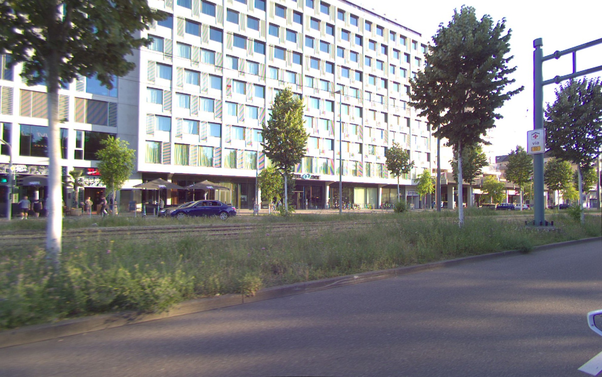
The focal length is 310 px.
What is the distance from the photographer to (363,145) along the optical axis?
5026 cm

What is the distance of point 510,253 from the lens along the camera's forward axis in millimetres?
8065

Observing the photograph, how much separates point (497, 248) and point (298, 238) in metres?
5.17

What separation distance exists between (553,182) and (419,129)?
22.8m

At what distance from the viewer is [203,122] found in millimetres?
36913

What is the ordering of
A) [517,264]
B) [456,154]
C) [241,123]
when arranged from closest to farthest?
[517,264], [456,154], [241,123]

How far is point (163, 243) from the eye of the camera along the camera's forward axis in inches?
263

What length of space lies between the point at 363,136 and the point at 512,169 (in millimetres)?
21667

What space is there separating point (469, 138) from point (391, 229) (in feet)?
11.8

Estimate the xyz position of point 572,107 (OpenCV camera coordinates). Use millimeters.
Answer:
(12786, -3776, 14643)

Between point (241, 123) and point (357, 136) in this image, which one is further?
point (357, 136)

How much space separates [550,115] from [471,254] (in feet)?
39.3

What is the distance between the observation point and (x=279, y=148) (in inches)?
703

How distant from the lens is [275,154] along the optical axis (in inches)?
714

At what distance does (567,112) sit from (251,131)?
32.0 m

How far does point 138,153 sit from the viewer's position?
32952 mm

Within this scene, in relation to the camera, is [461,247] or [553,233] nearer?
[461,247]

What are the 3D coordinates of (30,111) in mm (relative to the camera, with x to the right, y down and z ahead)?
(-26594, -7389, 30107)

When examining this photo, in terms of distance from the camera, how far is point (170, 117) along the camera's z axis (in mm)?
34622

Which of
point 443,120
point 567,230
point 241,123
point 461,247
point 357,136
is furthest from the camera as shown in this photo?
point 357,136

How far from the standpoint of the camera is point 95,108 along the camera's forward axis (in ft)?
108

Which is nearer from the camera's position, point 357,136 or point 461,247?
point 461,247

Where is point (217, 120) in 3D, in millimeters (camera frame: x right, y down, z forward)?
(-10434, -8197, 37516)
